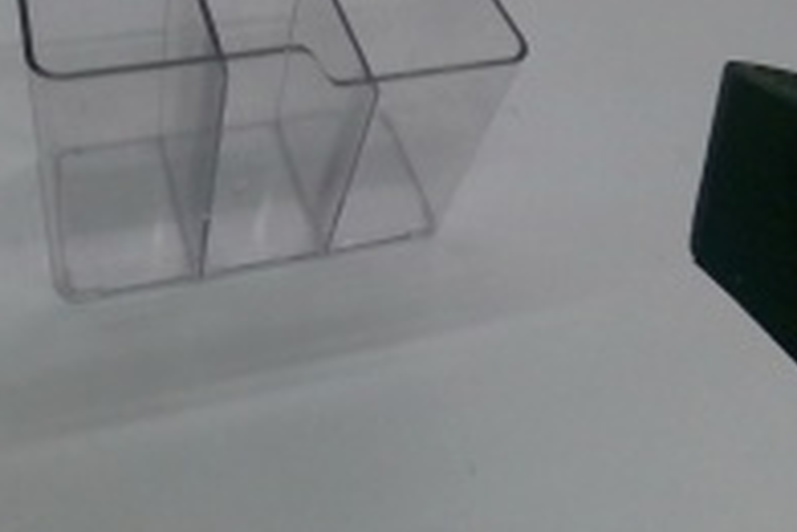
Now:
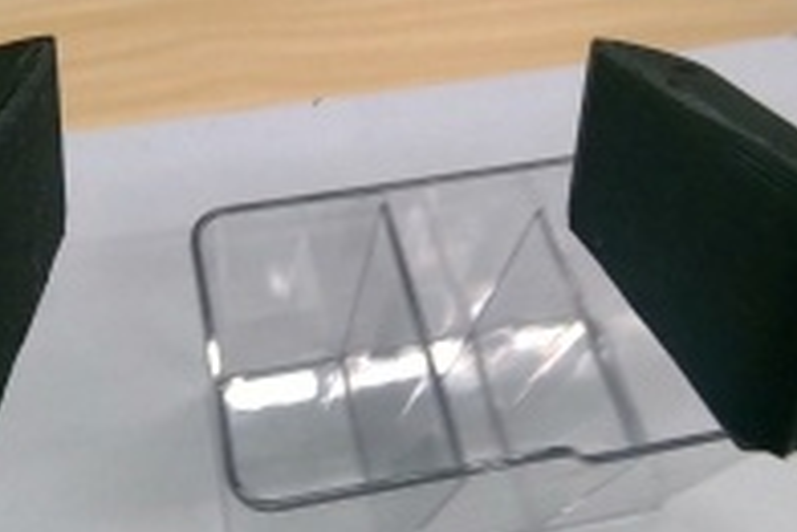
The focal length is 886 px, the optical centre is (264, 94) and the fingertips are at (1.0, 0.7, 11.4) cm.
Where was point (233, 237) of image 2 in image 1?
out of view
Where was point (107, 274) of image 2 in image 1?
out of view
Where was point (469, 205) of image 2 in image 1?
out of view
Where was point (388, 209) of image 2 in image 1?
out of view
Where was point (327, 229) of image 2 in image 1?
out of view
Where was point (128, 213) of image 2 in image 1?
out of view
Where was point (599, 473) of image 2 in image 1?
[345, 106]
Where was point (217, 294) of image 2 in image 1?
out of view
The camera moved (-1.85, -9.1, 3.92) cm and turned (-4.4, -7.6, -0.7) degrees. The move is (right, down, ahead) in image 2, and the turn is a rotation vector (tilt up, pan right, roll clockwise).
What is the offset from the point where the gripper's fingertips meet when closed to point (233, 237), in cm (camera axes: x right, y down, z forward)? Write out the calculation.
Same point in image 1: out of view, so can't triangulate
Depth by eye ≈ 19.2 cm
Right of the camera = (x - centre x) · depth / focal length = (233 - 264) · 19.2 / 886 = -0.7 cm
Down from the camera = (y - centre y) · depth / focal length = (237 - 94) · 19.2 / 886 = 3.1 cm
Offset = (right, down, depth) - fingertips = (-0.7, 3.1, 19.2) - (1.0, 0.7, 11.4) = (-1.7, 2.4, 7.8) cm
Between the fingers? no
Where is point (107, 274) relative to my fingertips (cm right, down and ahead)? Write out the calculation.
Same point in image 1: out of view, so can't triangulate
Depth by eye ≈ 28.7 cm
Right of the camera = (x - centre x) · depth / focal length = (107 - 264) · 28.7 / 886 = -5.1 cm
Down from the camera = (y - centre y) · depth / focal length = (274 - 94) · 28.7 / 886 = 5.8 cm
Offset = (right, down, depth) - fingertips = (-5.1, 5.8, 28.7) - (1.0, 0.7, 11.4) = (-6.1, 5.1, 17.3) cm
Between the fingers? no
